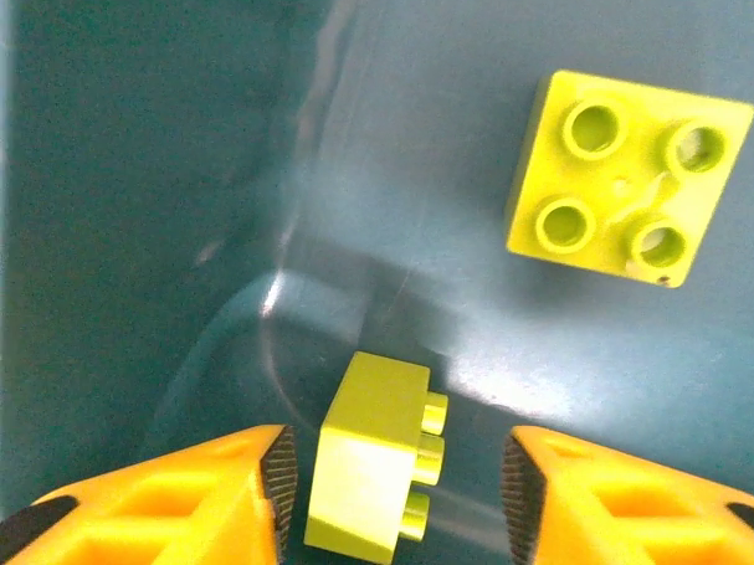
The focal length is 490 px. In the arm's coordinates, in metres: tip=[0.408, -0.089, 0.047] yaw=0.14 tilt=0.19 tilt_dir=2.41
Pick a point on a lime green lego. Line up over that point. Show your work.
Lime green lego: at (627, 162)
Spot straight below the gripper: (397, 448)
Error right in the picture ~ 0.039 m
Error up in the picture ~ 0.053 m
Picture right, in the arm's axes = (cos(yaw), sin(yaw)) = (cos(0.14), sin(0.14)) = (0.990, 0.140)
Picture up, in the arm's axes = (-sin(yaw), cos(yaw)) = (-0.140, 0.990)
Move = error right * picture right + error up * picture up = 0.039 * (0.990, 0.140) + 0.053 * (-0.140, 0.990) = (0.031, 0.058) m
Goal = tip + move = (0.408, -0.089) + (0.031, 0.058) = (0.439, -0.031) m
Length of the move = sqrt(0.031**2 + 0.058**2) = 0.066 m
Lined up before the move (within 0.02 m)? 0.066 >= 0.02, so no
